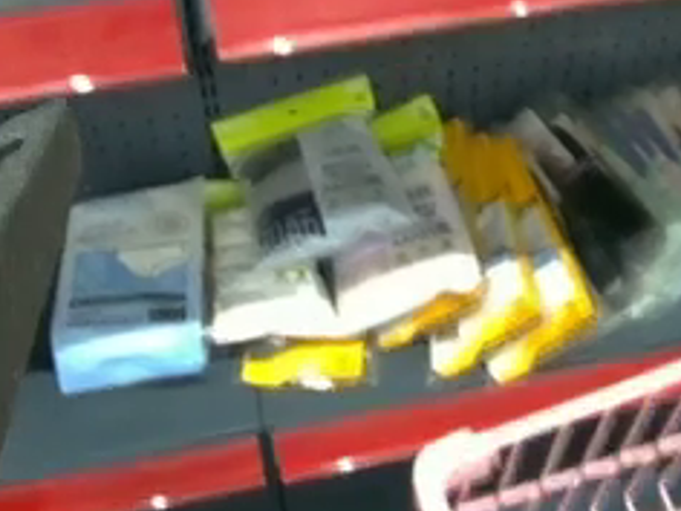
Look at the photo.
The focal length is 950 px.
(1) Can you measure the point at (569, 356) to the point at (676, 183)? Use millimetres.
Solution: 224 millimeters
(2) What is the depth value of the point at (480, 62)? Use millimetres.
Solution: 945 millimeters
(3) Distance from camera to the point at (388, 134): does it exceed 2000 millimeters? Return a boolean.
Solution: false
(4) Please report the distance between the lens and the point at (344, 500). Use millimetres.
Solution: 1113 millimeters
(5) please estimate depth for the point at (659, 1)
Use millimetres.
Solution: 931 millimeters
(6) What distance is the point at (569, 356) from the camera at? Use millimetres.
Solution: 838 millimeters
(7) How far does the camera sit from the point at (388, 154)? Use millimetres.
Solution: 887 millimeters
